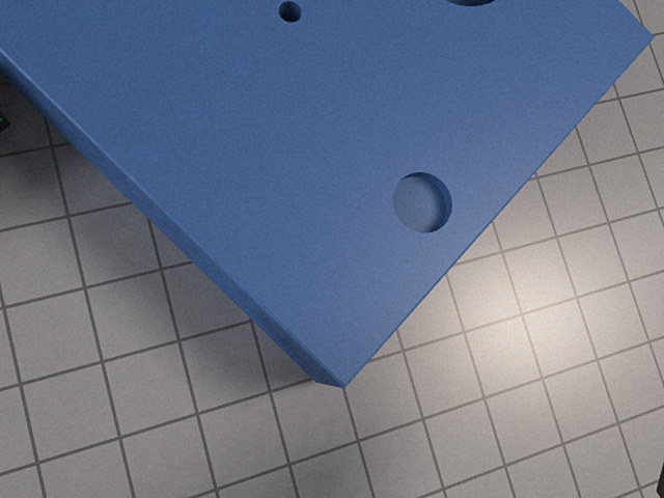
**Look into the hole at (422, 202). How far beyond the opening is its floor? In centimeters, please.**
0.3

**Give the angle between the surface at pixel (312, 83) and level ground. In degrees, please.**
0

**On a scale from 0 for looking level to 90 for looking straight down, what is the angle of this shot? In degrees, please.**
74

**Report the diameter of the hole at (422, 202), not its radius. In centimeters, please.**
1.3

